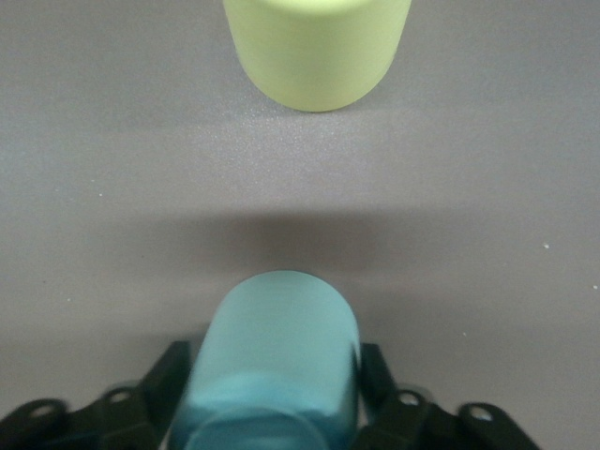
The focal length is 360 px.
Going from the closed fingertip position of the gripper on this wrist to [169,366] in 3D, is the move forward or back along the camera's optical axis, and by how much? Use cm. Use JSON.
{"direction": "back", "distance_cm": 3.1}

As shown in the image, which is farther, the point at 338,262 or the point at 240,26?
the point at 338,262

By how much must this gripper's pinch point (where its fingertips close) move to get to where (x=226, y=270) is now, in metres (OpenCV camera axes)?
(-0.027, -0.038, 0.015)

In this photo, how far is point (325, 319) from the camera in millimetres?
147

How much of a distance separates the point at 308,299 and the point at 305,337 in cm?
2.6

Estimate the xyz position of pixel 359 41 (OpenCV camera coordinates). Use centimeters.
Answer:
(1.7, -5.6, 10.9)

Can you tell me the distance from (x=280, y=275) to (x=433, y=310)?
7.7 centimetres

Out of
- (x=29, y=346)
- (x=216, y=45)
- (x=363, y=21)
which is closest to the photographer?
(x=363, y=21)

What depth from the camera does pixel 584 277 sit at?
0.568ft

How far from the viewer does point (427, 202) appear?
0.562ft

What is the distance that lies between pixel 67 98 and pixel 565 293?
0.844 feet

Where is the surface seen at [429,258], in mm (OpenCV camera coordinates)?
(61, 15, 174)

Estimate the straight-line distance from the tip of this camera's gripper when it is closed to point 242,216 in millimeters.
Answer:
68

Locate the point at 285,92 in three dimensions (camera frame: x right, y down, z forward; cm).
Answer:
(-0.7, -5.6, 15.0)

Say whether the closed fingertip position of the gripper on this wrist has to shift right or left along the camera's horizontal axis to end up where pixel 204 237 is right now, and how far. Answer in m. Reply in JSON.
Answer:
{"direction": "left", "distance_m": 0.037}

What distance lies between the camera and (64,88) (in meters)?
0.170

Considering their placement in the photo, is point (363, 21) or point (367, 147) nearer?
point (363, 21)

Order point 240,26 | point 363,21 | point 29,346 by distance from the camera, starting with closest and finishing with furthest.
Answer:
point 363,21, point 240,26, point 29,346

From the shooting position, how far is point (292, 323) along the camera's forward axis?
0.136 meters

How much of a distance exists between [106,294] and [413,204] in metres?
0.158

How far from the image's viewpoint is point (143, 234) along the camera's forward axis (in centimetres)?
17.7

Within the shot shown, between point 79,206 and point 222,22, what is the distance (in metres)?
0.112

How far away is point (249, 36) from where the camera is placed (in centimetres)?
11.6

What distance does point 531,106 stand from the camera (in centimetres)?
16.5

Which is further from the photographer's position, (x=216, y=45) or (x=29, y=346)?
(x=29, y=346)

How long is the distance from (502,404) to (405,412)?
0.369 feet

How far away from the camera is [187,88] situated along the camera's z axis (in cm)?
16.9
